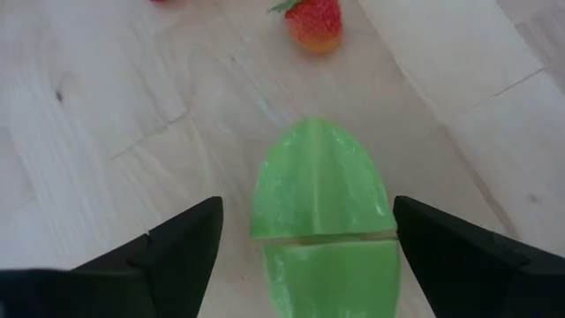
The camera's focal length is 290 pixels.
> Give the fingertip-relative position of the red strawberry located at (312, 16), gripper frame. Measure in inches.
Relative to the jaws and in their own frame, the red strawberry located at (312, 16) is 0.1 inches to the right, 2.8 inches up and 1.4 inches forward.
